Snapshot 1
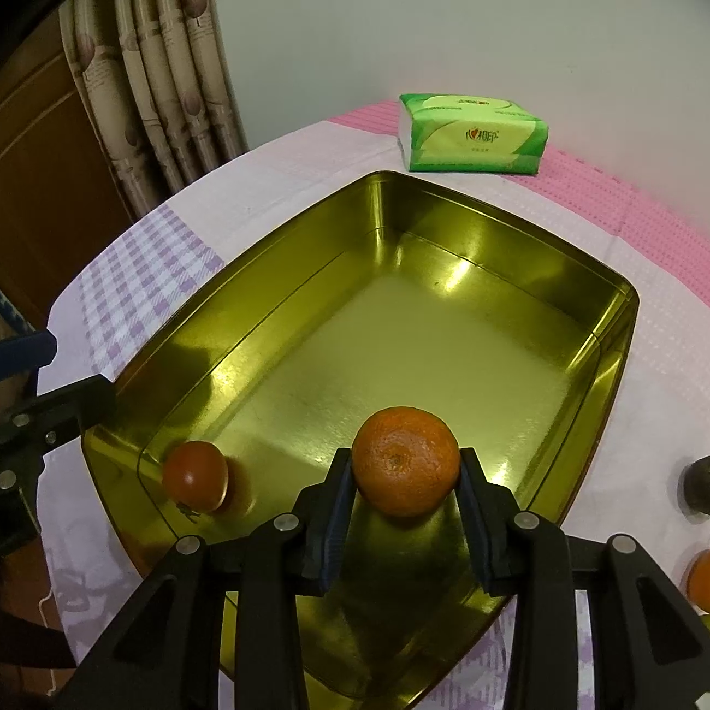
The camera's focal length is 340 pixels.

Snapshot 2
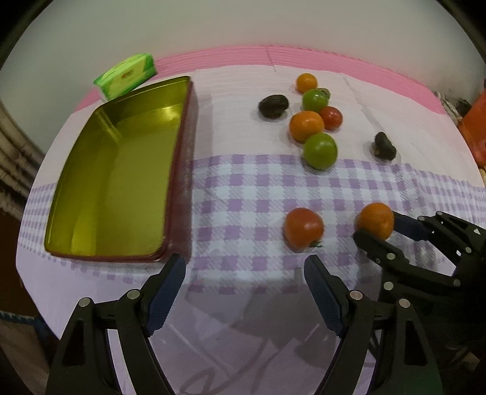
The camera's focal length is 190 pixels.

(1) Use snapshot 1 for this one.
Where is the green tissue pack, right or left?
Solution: right
